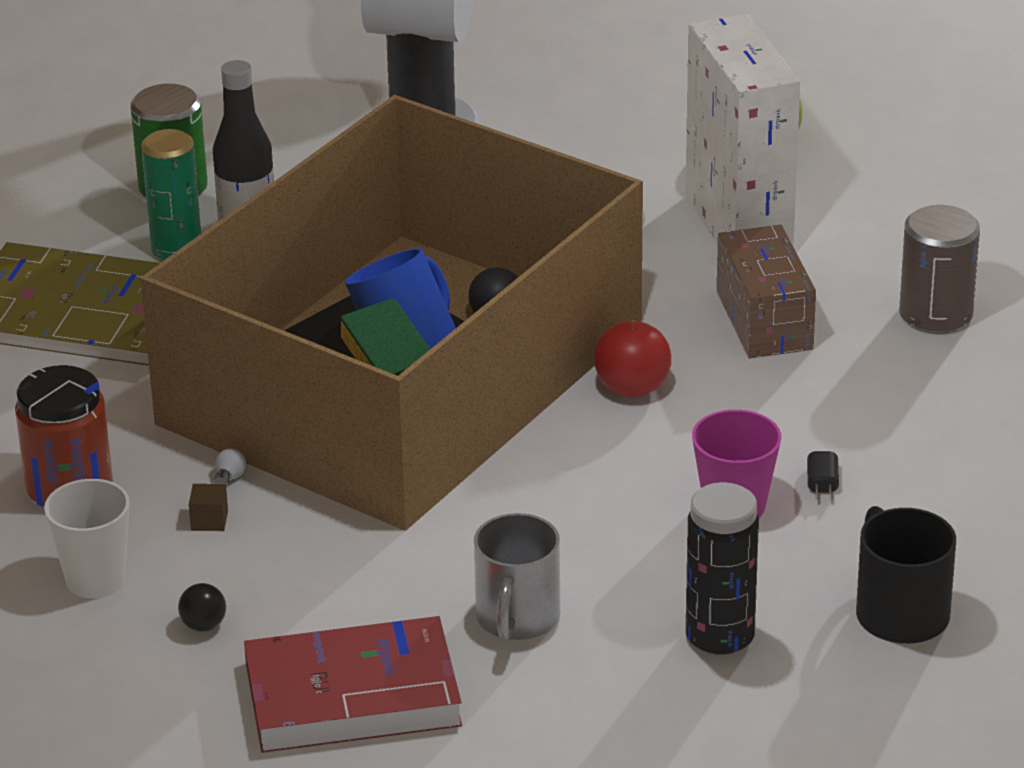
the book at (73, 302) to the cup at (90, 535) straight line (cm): 47
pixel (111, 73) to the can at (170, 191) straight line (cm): 42
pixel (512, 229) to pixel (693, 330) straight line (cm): 21
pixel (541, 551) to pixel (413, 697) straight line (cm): 20
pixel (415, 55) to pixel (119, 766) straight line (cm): 99
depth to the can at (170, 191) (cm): 332
